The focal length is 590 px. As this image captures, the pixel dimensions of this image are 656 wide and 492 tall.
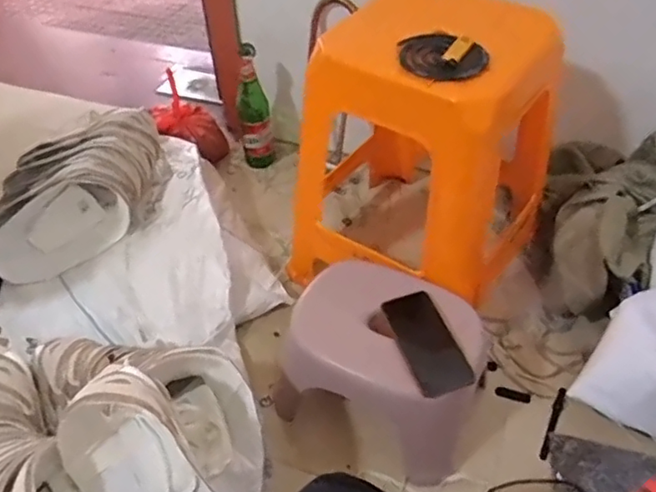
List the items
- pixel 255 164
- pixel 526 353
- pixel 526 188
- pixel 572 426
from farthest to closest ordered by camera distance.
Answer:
1. pixel 255 164
2. pixel 526 188
3. pixel 526 353
4. pixel 572 426

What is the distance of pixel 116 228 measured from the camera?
115.7 centimetres

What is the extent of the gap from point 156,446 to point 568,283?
70.3 cm

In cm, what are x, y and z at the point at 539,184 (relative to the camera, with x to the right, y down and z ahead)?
(41.4, -12.0, 116.4)

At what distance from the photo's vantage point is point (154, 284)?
3.449 ft

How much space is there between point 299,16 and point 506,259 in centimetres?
65.6

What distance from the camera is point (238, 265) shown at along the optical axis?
3.769ft

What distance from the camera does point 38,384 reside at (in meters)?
0.868

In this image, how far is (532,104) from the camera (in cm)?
99.5

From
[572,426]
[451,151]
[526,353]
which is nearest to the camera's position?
[451,151]

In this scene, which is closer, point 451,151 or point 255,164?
point 451,151

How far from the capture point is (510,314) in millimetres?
1101

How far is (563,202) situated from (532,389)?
1.184ft

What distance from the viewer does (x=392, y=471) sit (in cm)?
93.7

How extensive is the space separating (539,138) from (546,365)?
0.401 metres

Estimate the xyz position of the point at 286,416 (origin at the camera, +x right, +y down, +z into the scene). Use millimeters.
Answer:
(-66, 274, 954)

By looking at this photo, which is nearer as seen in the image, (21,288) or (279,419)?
(279,419)

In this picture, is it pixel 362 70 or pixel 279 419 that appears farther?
pixel 279 419

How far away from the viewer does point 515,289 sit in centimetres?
112.0

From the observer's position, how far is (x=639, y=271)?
0.985 metres

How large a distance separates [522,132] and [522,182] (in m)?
0.153

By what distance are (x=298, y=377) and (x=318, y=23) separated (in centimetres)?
73.5

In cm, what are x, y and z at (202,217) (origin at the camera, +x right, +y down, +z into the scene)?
(-23.7, -5.4, 112.4)
